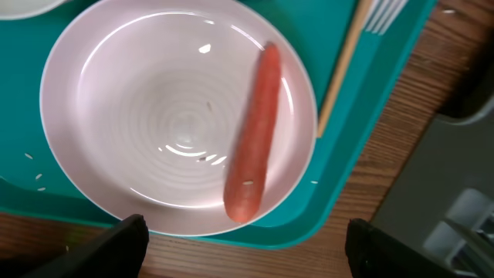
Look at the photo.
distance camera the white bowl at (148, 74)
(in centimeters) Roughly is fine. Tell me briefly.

The depth of the white bowl at (148, 74) is 17 cm.

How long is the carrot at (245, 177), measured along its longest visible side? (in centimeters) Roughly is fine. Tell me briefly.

Measured along its longest side, the carrot at (245, 177) is about 14 cm.

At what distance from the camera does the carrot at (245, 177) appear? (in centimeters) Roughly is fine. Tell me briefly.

The distance from the camera to the carrot at (245, 177) is 19 cm.

